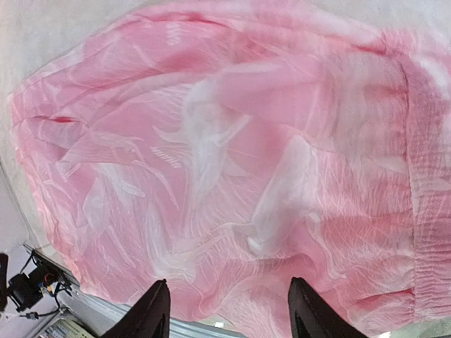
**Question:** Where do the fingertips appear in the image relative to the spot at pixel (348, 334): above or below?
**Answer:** above

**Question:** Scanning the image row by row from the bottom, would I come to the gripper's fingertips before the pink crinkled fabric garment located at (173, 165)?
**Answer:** yes

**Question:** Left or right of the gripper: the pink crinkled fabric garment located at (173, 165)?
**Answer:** left

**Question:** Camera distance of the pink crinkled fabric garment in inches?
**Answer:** 7.0 inches

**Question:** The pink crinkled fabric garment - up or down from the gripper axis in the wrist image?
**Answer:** up

